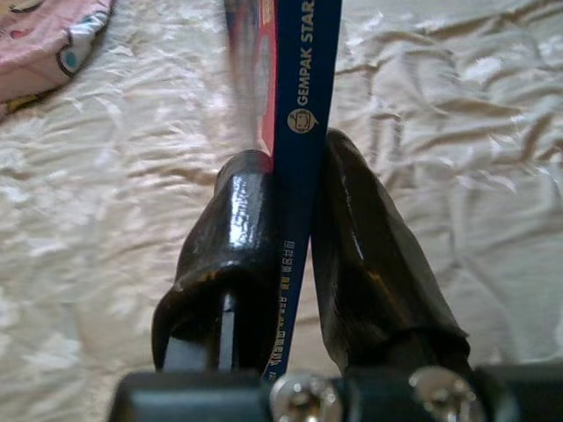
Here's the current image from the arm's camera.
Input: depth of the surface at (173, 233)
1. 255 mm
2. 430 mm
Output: 2
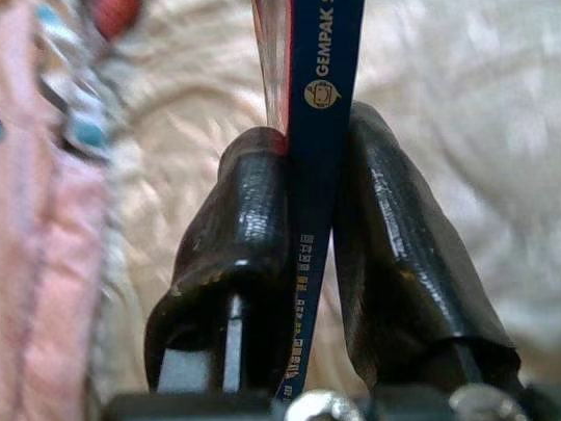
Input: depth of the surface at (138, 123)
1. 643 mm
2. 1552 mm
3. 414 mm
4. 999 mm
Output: 3
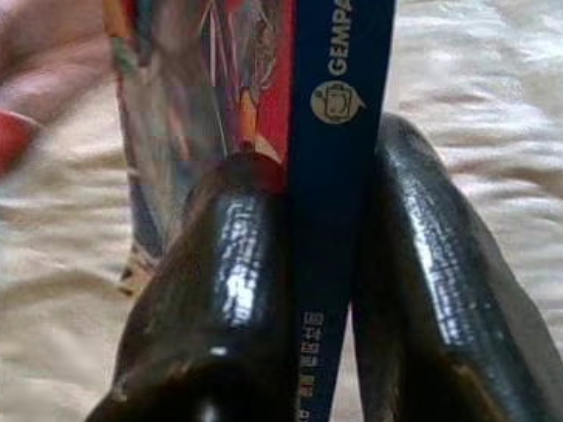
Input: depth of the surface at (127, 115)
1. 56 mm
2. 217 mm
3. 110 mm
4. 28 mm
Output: 2
